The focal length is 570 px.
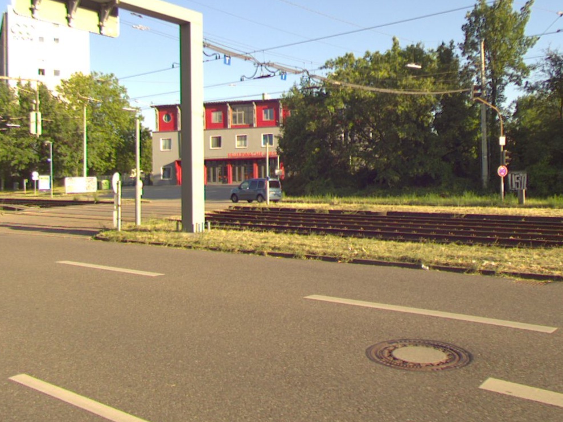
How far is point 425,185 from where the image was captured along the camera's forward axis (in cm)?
4300

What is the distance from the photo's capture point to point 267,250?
12.2 meters

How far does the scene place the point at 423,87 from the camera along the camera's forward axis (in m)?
39.4

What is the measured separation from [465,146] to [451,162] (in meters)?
1.69

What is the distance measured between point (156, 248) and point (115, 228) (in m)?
4.51

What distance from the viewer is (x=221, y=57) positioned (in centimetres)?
2059

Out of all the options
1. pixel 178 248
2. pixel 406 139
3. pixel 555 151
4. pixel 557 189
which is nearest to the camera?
pixel 178 248

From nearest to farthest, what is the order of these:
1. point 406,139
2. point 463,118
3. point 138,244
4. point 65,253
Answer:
point 65,253, point 138,244, point 463,118, point 406,139

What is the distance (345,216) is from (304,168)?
2287 centimetres

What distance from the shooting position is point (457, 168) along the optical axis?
145ft

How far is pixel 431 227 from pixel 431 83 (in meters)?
25.8

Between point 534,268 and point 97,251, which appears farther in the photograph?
point 97,251

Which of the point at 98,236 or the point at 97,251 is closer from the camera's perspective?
the point at 97,251

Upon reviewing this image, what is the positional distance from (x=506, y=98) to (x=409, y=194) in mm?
10081

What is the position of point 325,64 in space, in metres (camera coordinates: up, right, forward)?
(15.82, 4.92, 61.93)

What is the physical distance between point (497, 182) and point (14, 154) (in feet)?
218

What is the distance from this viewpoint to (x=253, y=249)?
12.6 m

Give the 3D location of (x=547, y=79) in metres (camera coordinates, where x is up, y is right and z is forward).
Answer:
(8.65, 18.10, 36.97)

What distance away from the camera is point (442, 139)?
41.5 metres

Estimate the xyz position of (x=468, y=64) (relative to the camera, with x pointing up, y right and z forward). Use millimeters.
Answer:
(10886, 14356, 41992)

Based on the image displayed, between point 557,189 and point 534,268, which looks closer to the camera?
point 534,268

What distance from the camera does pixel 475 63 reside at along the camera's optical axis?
39871 mm

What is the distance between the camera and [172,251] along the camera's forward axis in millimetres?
12839
